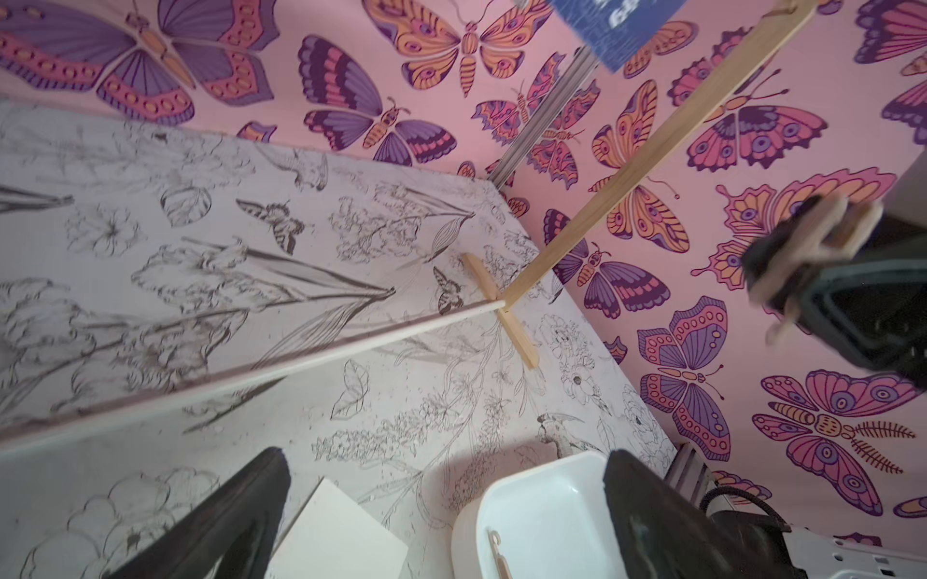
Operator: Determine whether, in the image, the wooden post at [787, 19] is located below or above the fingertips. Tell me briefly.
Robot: In the image, the wooden post at [787, 19] is above the fingertips.
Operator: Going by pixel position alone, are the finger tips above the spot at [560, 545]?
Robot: Yes.
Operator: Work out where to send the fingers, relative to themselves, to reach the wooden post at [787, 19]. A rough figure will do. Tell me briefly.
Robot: Move 293 millimeters to the right, 152 millimeters up and 285 millimeters forward.
